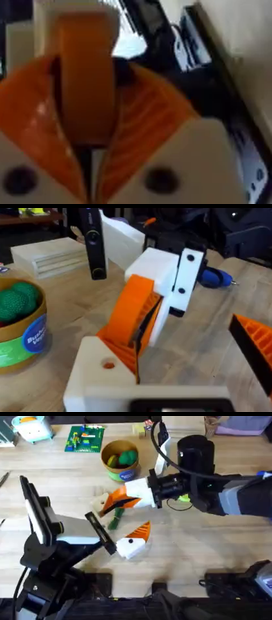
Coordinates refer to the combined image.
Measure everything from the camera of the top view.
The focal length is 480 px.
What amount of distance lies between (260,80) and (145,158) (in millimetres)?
270

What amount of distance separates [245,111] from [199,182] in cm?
29.7

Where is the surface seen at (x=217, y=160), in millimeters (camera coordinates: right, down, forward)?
(24, 17, 150)

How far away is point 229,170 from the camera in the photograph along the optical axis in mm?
147

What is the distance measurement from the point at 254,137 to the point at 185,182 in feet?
0.927

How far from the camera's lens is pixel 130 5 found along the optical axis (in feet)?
2.303

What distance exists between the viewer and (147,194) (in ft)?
0.450

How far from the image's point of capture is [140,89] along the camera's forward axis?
17.5cm

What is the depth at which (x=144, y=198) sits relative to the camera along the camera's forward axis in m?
0.135

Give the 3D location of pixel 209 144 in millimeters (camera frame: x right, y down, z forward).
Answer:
(23, 13, 155)

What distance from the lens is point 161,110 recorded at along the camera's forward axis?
0.168 metres

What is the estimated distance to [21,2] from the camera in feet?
7.288

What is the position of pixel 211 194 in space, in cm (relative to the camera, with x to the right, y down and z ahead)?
(2.0, 2.5, 13.9)

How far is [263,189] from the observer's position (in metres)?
0.406

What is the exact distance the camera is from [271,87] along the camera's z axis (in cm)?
38.8
